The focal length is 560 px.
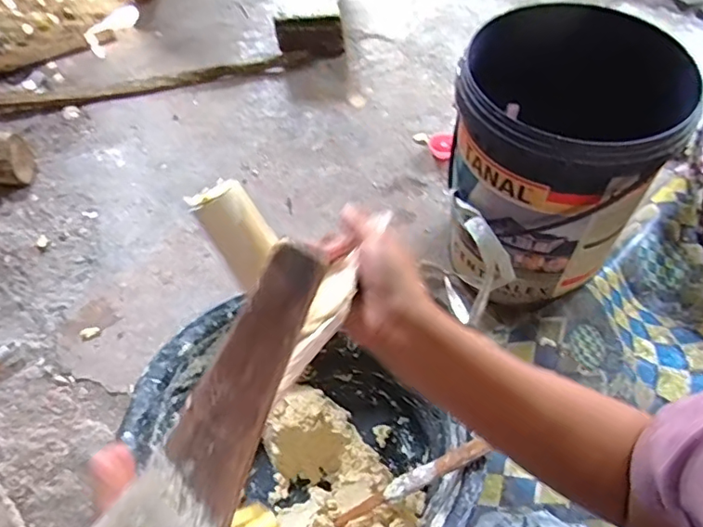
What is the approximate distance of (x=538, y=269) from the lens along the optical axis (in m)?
0.831

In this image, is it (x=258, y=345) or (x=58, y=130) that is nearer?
(x=258, y=345)

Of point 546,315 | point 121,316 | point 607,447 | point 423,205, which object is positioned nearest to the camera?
point 607,447

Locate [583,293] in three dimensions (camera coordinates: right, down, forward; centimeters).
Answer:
(38.1, 5.1, 88.7)

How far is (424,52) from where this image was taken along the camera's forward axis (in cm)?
141.1

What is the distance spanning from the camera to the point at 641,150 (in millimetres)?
640

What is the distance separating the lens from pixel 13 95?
135.7cm

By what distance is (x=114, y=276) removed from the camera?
102.5 centimetres

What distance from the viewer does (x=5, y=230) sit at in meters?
1.121

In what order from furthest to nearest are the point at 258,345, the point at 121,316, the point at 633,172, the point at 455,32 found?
the point at 455,32, the point at 121,316, the point at 633,172, the point at 258,345

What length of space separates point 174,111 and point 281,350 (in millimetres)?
1212

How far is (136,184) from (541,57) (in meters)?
0.794

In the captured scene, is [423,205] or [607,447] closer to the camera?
[607,447]

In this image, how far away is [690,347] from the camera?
88.3 cm

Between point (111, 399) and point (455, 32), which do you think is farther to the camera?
point (455, 32)

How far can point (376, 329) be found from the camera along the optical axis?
39.8cm

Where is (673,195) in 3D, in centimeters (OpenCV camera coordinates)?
(63.1, -13.2, 106.5)

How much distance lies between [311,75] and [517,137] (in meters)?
0.806

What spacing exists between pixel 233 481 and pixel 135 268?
898mm

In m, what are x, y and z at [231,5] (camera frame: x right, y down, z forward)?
(-0.311, -0.676, 1.569)

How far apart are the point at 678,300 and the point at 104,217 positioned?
1.071m

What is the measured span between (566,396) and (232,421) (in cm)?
28.6

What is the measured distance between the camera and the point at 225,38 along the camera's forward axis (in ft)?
4.787
